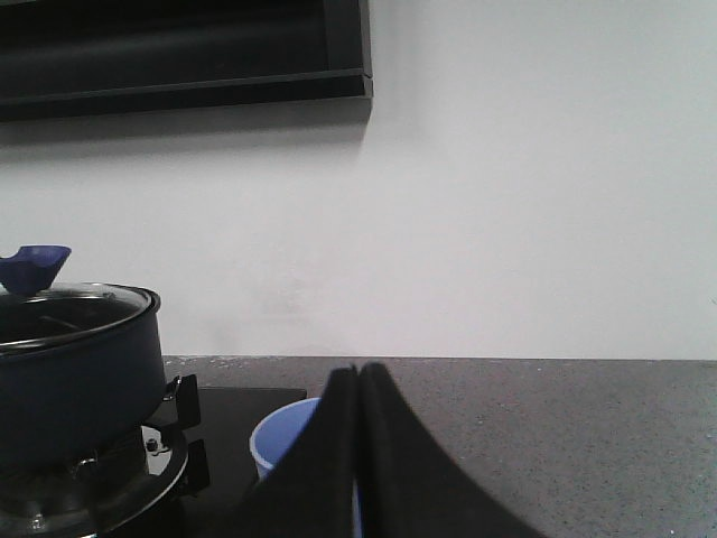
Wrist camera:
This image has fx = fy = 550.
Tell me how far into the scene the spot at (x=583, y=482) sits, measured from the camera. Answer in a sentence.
From the lens, the spot at (x=583, y=482) is about 41.9 centimeters away.

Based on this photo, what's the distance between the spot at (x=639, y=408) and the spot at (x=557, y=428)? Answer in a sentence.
The vector from the spot at (x=639, y=408) to the spot at (x=557, y=428) has a length of 8.9 centimeters.

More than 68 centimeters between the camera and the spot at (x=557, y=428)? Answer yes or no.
no

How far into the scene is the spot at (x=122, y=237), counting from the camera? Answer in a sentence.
Measured from the camera, the spot at (x=122, y=237) is 68.6 centimeters away.

